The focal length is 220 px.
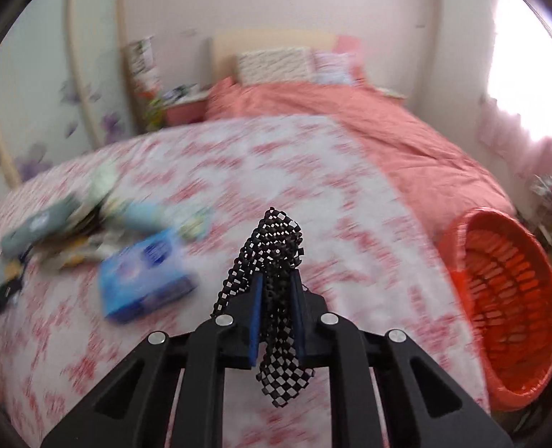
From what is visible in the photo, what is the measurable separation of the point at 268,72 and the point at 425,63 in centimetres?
217.8

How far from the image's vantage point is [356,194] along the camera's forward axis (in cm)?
22.8

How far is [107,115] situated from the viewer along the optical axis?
4.181 feet

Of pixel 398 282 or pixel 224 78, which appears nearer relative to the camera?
pixel 398 282

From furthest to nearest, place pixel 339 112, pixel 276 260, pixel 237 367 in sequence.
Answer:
1. pixel 339 112
2. pixel 276 260
3. pixel 237 367

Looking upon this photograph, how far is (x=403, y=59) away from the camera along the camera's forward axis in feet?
5.983

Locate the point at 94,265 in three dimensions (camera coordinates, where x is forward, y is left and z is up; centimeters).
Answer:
(16.3, 17.9, -4.1)

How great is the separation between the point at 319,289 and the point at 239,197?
12.3 cm

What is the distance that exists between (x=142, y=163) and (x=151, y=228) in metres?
0.166

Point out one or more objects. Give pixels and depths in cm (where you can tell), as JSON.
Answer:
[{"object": "black mesh mat", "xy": [276, 254]}, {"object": "orange basket", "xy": [504, 312]}, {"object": "blue tissue pack", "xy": [145, 272], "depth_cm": 13.9}, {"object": "salmon duvet", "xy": [374, 120], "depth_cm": 112.4}]

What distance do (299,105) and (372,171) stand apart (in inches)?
48.33

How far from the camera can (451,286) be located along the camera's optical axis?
146 mm

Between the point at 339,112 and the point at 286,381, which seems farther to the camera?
the point at 339,112

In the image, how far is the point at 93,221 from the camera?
174 millimetres

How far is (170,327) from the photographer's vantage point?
134mm

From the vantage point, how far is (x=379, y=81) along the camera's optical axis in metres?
2.050

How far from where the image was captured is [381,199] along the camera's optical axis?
223 mm

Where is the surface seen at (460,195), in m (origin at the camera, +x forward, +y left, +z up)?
(0.629, -0.702, 0.109)
